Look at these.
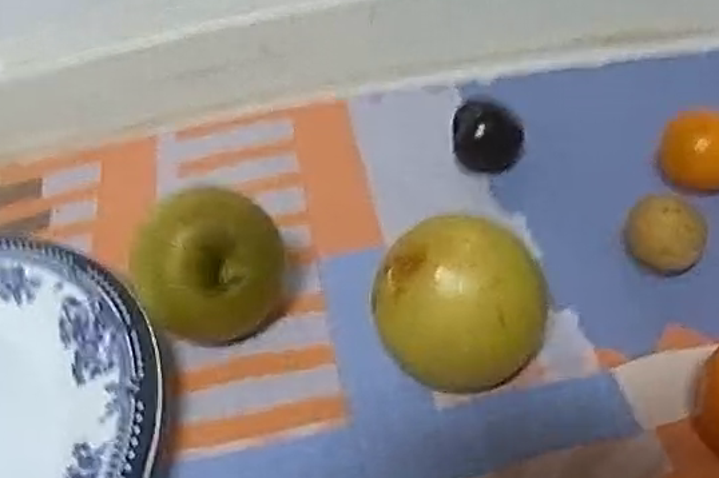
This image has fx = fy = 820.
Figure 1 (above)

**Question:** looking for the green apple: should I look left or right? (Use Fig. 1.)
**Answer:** Left

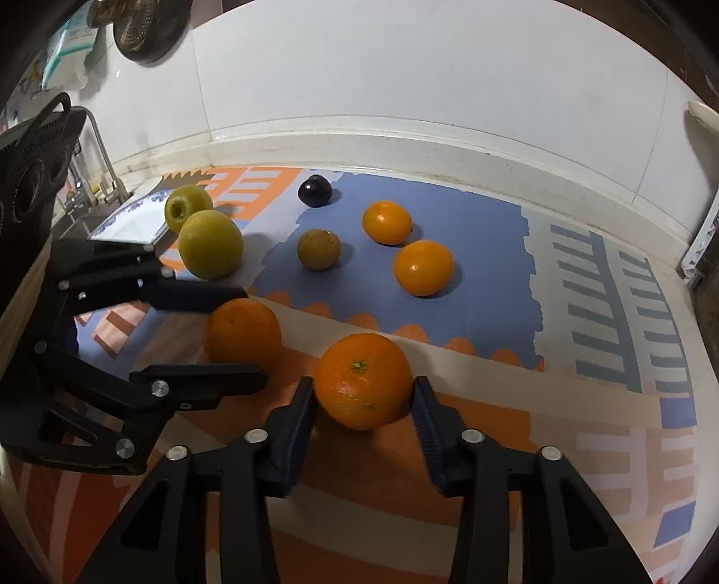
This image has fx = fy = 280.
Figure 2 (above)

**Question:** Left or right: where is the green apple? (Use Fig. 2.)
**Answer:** Left

